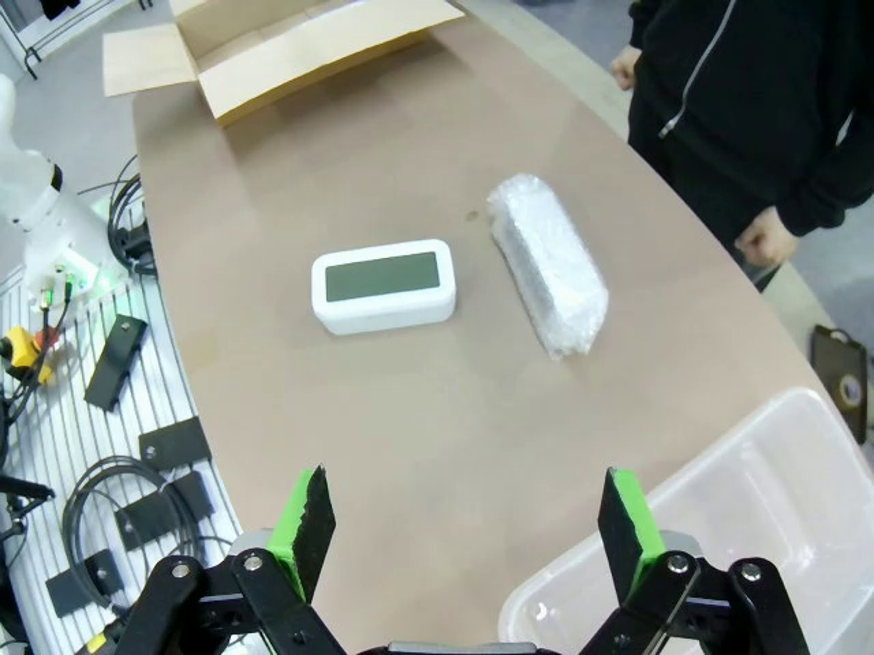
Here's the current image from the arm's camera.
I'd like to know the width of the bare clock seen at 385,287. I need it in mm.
approximately 73mm

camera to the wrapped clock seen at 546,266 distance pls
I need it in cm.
approximately 37.5cm

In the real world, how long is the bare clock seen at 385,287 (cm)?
approximately 12.3cm

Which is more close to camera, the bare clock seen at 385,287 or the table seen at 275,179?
the bare clock

